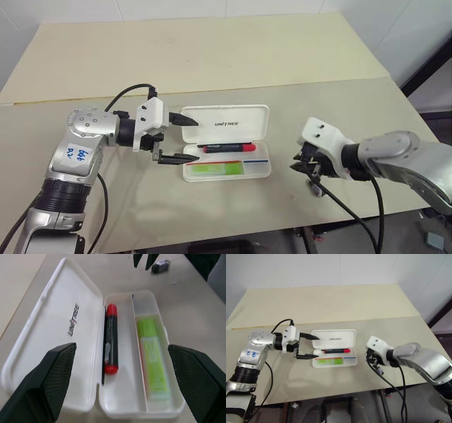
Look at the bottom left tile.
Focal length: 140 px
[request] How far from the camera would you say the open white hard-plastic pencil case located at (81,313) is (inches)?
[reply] Depth: 7.5 in.
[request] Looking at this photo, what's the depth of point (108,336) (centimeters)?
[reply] Approximately 19.6 cm.
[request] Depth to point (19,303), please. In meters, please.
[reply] That's 0.336 m.
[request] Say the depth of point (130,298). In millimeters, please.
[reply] Approximately 257 mm.
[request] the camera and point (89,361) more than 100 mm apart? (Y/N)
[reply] Y
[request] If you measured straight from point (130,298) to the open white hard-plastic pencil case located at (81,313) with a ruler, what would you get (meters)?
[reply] About 0.108 m apart.
